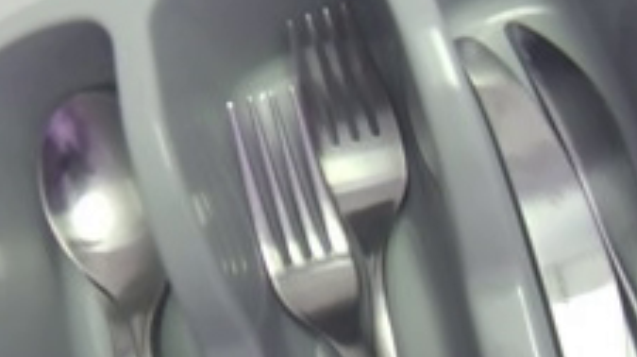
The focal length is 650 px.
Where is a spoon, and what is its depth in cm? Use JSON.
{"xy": [89, 185], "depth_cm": 18.1}
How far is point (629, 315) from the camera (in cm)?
14.5
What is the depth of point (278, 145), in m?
0.174
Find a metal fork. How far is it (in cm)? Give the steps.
Location: (304, 242)
Opposite edges: (264, 264), (347, 237)
Span in the image = √((347 - 264)² + (264 - 237)²) = 87 px
Real span ≈ 2.4 cm
Distance = focal length × real span / span in the image = 650 × 2.4 / 87 = 17.9 cm
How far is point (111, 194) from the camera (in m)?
0.180
